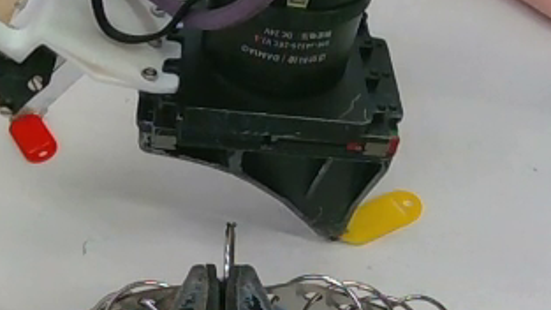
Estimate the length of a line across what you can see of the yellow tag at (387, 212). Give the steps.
Real span ≈ 4.3 cm
Edges: (346, 231), (420, 198)
Span in the image = sqrt((420 - 346)^2 + (231 - 198)^2) = 81 px
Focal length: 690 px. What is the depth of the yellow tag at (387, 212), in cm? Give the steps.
Distance = focal length * real span / span in the image = 690 * 4.3 / 81 = 36.6 cm
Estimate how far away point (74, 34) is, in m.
0.240
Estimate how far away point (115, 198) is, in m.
0.395
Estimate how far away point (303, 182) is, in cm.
30.3
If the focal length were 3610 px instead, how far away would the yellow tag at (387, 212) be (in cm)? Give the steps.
Distance = focal length * real span / span in the image = 3610 * 4.3 / 81 = 191.6 cm
